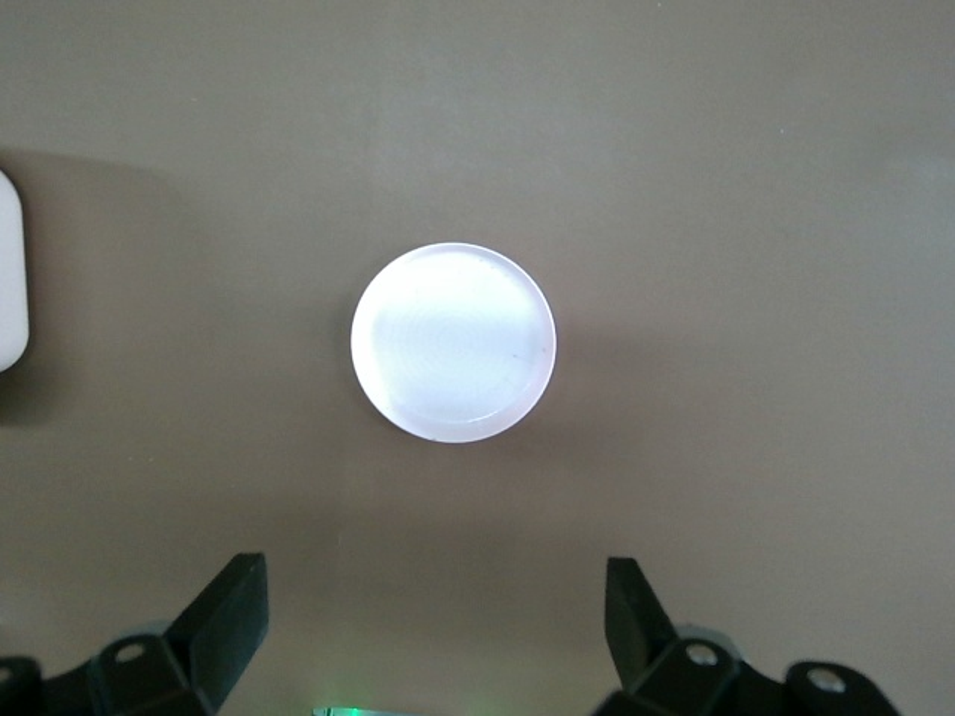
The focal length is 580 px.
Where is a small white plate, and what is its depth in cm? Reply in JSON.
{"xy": [452, 328], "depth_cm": 53.6}
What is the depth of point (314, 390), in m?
0.553
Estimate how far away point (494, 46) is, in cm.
48.3
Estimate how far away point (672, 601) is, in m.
0.604
